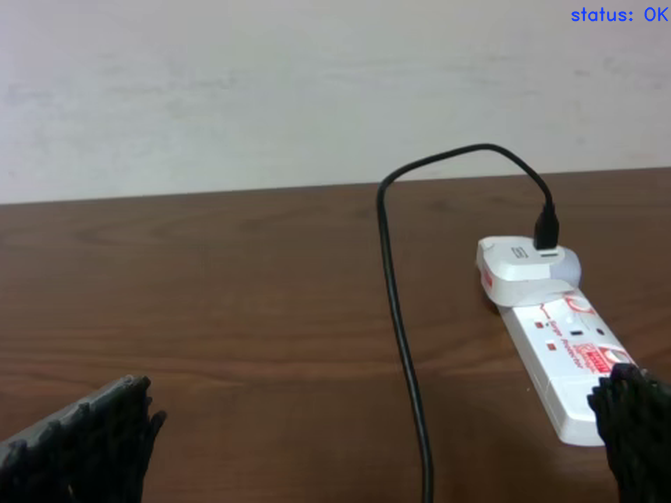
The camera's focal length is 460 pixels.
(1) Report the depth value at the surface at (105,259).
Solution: The surface at (105,259) sits 49.9 cm from the camera.
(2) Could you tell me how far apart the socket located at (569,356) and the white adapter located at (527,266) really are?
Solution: The straight-line distance between the socket located at (569,356) and the white adapter located at (527,266) is 6.9 cm.
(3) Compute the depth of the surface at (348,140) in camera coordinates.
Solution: Seen from the camera, the surface at (348,140) lies at a depth of 59.3 cm.
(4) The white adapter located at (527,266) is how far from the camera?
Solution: From the lens, the white adapter located at (527,266) is about 32.2 cm away.
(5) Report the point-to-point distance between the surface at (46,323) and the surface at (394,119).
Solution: As the crow flies, the surface at (46,323) to the surface at (394,119) is 43.7 cm.
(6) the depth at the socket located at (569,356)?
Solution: The depth of the socket located at (569,356) is 28.9 cm.
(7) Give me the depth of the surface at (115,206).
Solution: The image puts the surface at (115,206) at a depth of 61.8 cm.
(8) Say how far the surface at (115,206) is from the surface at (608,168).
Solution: The distance from the surface at (115,206) to the surface at (608,168) is 67.6 cm.
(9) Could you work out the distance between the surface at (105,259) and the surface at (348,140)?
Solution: As the crow flies, the surface at (105,259) to the surface at (348,140) is 31.9 cm.
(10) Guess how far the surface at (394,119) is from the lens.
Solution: The depth of the surface at (394,119) is 57.9 cm.
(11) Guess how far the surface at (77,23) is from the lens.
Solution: The z-distance from the camera to the surface at (77,23) is 53.0 cm.
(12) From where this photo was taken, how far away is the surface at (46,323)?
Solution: Looking through the camera, the surface at (46,323) is about 41.0 cm away.
